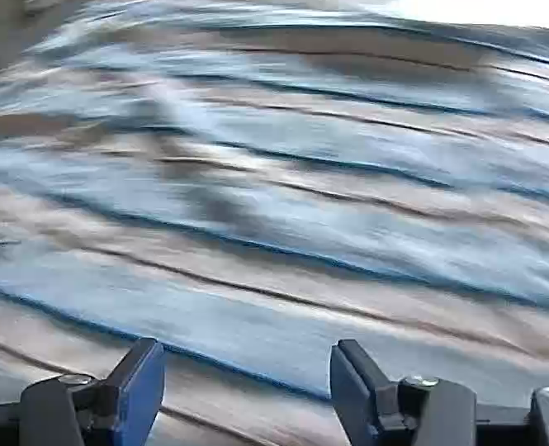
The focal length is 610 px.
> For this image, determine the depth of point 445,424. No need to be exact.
Approximately 8 centimeters.
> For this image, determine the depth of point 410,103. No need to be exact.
Approximately 33 centimeters.
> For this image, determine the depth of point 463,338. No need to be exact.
Approximately 21 centimeters.
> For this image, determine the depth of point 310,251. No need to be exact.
Approximately 25 centimeters.
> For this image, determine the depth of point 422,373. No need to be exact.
Approximately 20 centimeters.
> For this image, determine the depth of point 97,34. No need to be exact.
Approximately 42 centimeters.
